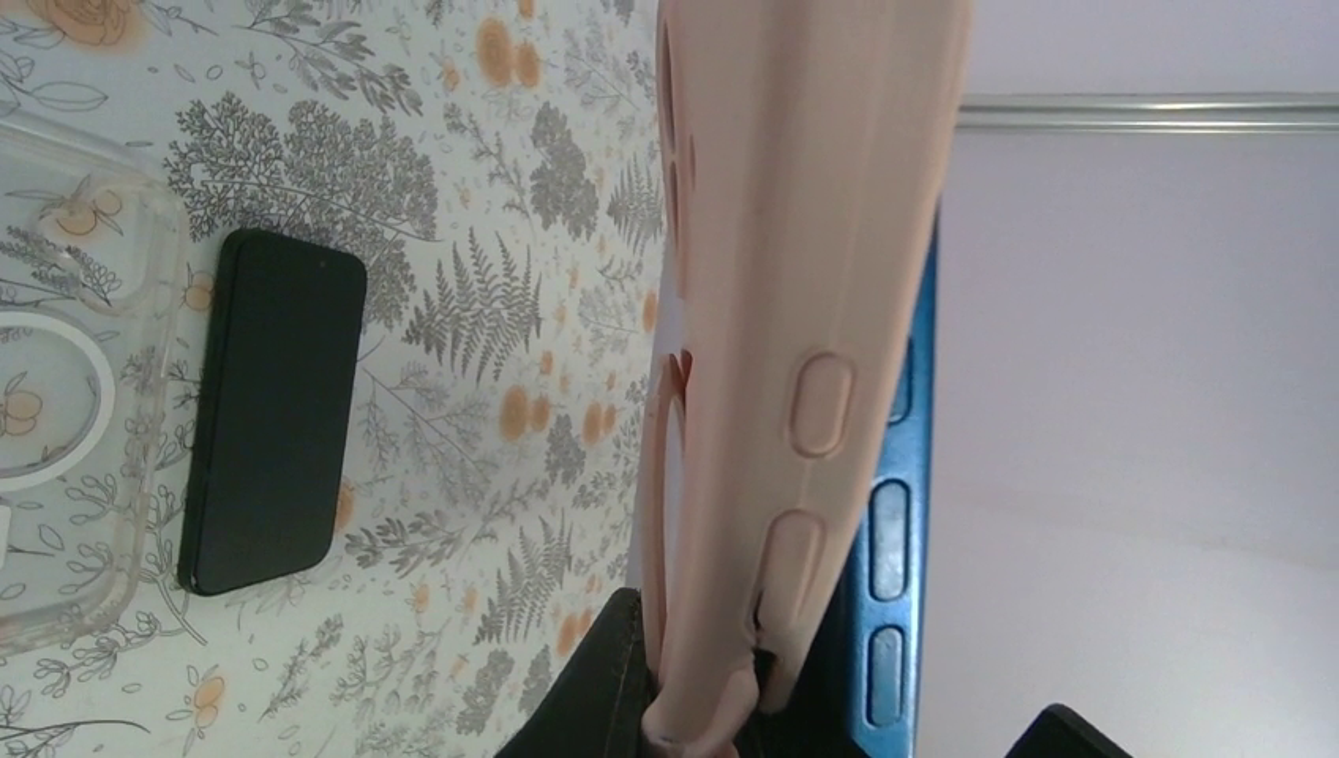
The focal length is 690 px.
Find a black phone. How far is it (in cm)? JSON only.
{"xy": [291, 285], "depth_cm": 28.5}
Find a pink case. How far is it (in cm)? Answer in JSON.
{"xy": [810, 86], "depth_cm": 4.0}
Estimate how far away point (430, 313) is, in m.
0.390
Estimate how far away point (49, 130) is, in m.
0.206
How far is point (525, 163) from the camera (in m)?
0.472
